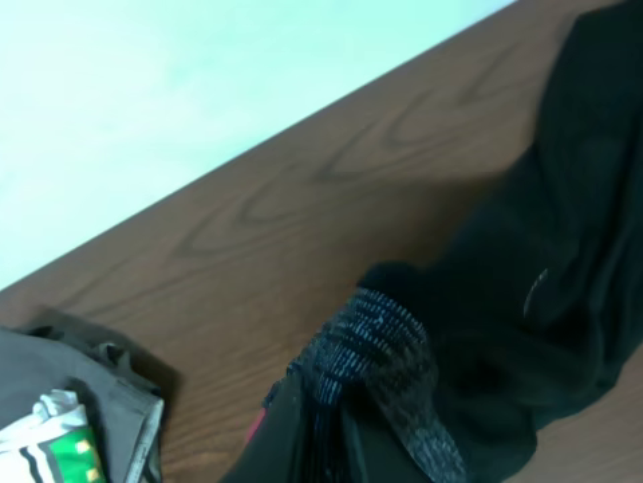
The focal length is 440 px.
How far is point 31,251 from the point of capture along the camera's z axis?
59.9 centimetres

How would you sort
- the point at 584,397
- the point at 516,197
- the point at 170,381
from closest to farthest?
1. the point at 584,397
2. the point at 516,197
3. the point at 170,381

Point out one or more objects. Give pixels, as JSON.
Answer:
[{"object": "grey waistband", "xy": [382, 354]}]

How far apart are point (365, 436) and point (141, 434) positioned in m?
0.41

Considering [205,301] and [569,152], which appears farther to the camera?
[205,301]

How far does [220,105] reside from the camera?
52.2 centimetres

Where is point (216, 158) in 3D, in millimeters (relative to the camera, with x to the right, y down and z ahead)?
(-141, -111, 585)

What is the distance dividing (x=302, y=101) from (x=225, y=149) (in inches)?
4.68

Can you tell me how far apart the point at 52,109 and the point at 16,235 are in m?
0.21

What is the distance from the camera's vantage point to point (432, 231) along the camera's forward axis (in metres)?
0.46

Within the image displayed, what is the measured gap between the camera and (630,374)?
1.142 feet

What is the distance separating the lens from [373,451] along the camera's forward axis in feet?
0.20

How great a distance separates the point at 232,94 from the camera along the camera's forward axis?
1.693 feet

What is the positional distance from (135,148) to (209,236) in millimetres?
138

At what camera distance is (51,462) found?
1.173ft

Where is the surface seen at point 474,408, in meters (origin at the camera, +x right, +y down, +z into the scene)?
(0.116, 0.126, 0.326)

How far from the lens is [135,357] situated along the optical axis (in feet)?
1.66

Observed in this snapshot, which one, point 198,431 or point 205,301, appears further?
point 205,301
